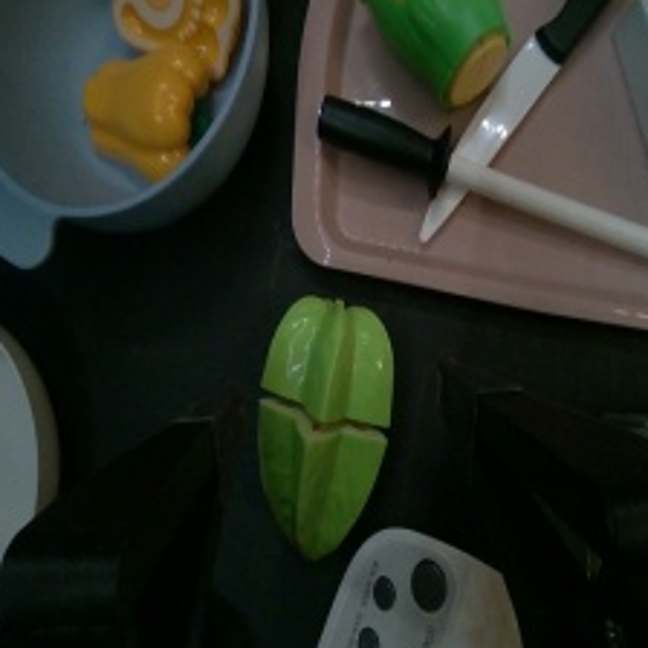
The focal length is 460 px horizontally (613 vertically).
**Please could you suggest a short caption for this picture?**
Play food and utensils on a dark surface

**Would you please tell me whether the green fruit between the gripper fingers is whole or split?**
Split across the middle

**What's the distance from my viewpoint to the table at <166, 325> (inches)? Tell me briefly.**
It's 8.2 inches away.

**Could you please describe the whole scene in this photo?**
Several kitchen-themed items, which look like toys, are laid out on a dark surface in dim light. A green, ridged fruit sits in the middle between two dark gripper fingers, with a pink tray holding a knife and a rod with a black handle at the upper right. A grey-blue container with yellow pieces is at the upper left, and a pale object with dark round spots is at the bottom.

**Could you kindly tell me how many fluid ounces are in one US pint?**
One US pint contains 16 US fluid ounces.

